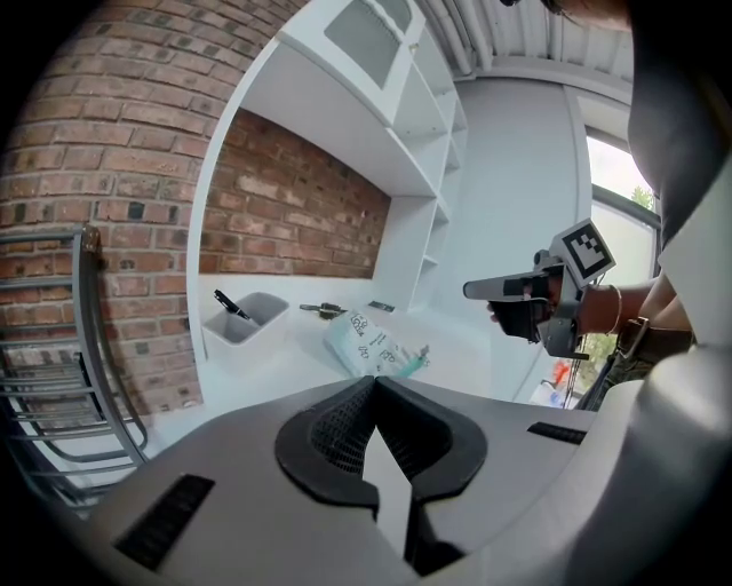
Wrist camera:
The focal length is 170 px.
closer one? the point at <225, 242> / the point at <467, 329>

point at <225, 242>

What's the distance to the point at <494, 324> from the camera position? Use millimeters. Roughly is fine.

869

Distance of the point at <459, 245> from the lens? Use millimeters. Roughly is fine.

923

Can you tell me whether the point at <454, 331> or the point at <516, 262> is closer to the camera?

point at <454, 331>

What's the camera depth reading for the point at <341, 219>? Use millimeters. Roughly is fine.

702

